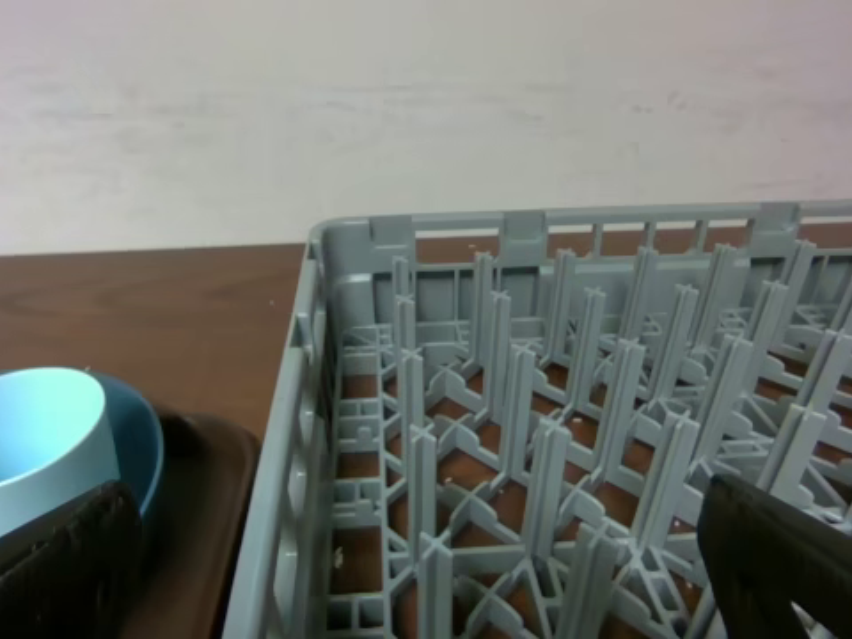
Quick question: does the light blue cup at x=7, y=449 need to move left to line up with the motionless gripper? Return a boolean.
False
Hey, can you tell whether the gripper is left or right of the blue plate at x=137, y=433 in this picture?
Right.
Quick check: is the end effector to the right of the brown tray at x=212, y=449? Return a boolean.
True
